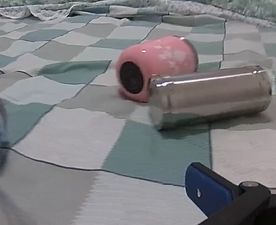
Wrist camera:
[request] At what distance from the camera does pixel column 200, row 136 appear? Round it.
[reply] About 34cm
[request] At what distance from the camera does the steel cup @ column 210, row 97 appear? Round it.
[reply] About 34cm
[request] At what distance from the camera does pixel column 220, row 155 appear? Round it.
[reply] About 30cm
